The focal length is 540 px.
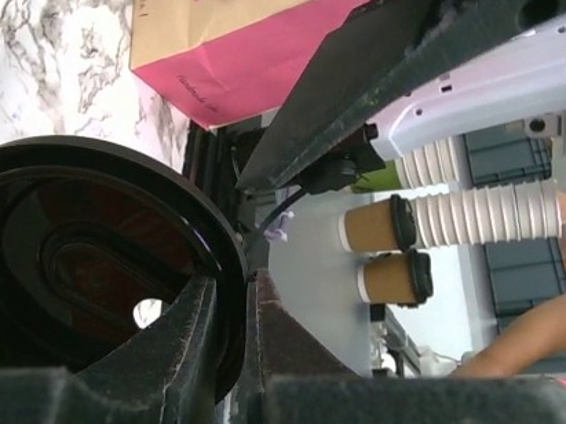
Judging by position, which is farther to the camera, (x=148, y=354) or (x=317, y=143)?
(x=317, y=143)

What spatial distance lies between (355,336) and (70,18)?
23.97 inches

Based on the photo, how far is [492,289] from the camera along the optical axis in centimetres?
227.8

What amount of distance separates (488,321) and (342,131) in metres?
2.314

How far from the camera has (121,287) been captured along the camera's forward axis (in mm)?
157

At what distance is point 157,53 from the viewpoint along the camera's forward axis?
0.397 meters

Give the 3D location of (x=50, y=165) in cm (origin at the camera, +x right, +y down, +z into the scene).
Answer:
(-5.6, -1.1, 12.7)

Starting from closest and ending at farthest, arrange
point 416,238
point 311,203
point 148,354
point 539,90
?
point 148,354, point 539,90, point 311,203, point 416,238

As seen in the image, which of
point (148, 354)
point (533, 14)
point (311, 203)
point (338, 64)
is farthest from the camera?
point (311, 203)

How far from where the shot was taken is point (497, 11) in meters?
0.126

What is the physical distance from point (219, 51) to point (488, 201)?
1.835ft

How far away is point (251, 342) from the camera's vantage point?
9.4cm

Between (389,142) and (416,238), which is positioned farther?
(416,238)

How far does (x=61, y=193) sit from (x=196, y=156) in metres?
0.339

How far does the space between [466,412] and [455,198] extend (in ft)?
2.758

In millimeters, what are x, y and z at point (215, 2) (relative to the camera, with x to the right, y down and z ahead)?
(-49, -151, 385)

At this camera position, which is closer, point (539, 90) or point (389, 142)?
point (539, 90)

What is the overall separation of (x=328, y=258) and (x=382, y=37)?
626 millimetres

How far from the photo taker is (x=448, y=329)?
147.6 cm

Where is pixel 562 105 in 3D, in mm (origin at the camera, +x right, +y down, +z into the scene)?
(204, -78, 402)

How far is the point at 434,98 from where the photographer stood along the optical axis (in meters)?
0.432

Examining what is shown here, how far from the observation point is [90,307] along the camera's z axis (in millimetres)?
161

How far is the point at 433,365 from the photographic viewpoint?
1.081 meters
